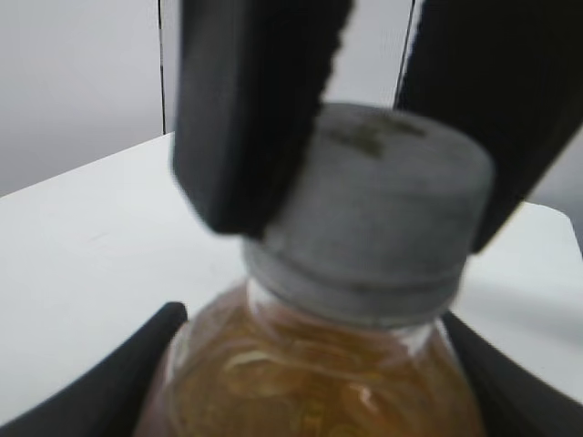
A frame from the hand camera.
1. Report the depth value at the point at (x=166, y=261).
Around 363 millimeters.
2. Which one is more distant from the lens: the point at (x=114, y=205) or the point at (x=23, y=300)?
The point at (x=114, y=205) is more distant.
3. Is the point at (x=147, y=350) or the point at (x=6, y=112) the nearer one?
Looks like the point at (x=147, y=350).
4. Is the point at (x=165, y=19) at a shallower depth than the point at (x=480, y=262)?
no
